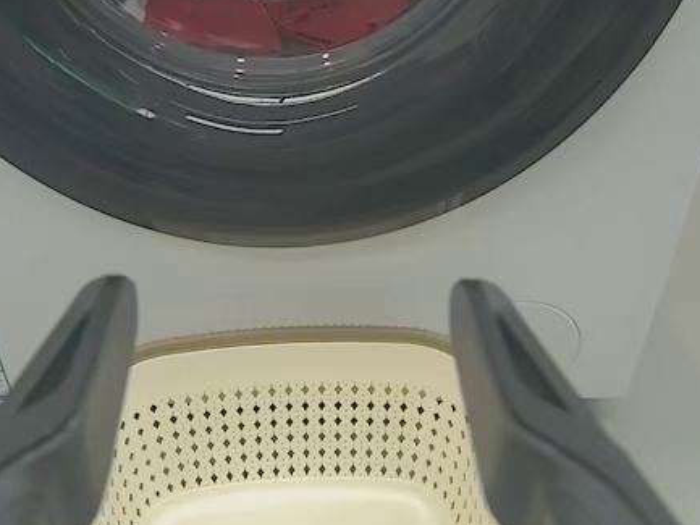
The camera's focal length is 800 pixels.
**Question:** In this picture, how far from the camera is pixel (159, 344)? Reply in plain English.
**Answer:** I'd say 0.532 m.

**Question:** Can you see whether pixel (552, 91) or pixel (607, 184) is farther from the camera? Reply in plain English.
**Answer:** That would be pixel (607, 184).

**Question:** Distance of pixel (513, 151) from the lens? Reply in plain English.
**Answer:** The camera is 0.452 m from pixel (513, 151).

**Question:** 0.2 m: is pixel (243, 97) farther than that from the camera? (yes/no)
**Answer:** Yes

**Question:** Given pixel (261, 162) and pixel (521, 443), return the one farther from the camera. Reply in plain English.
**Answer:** It would be pixel (261, 162).

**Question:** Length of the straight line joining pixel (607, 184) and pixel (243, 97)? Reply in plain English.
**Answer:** Somewhere around 0.240 m.

